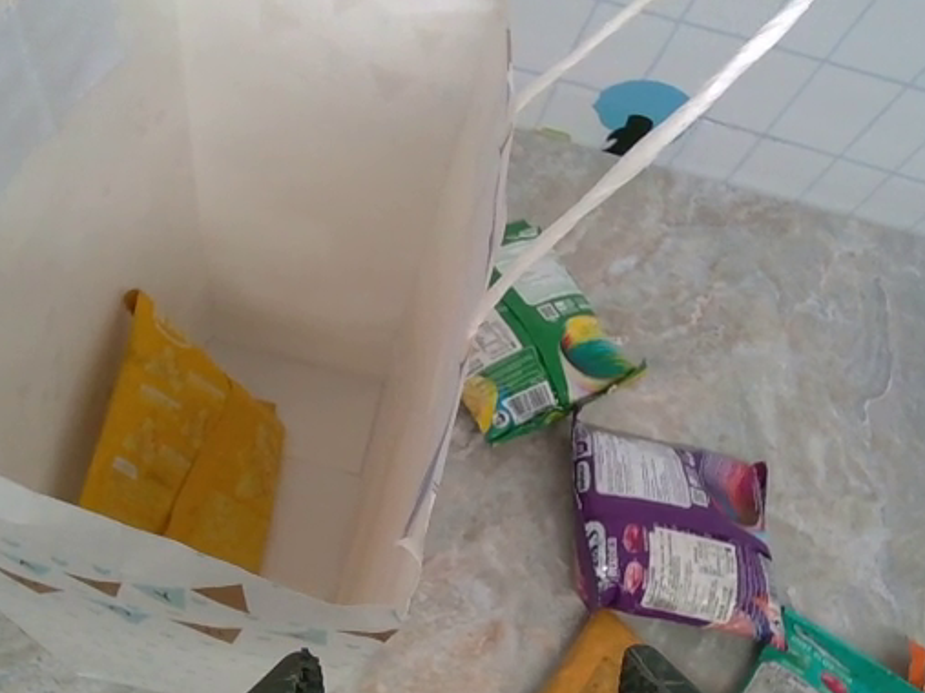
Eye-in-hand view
To get the green-white packet at column 539, row 354 over to the bag at column 336, row 217, would it have to go right or left in the image? left
Hey, if I want the gripper to line up with the bag at column 336, row 217, should it head down or up in the picture? up
When the green-white packet at column 539, row 354 is moved to the bag at column 336, row 217, is the motion up or down in the image? up
With a forward move of 20in, do the fingertips end up beyond where they'd be level with the bag at column 336, row 217? Answer yes or no. yes
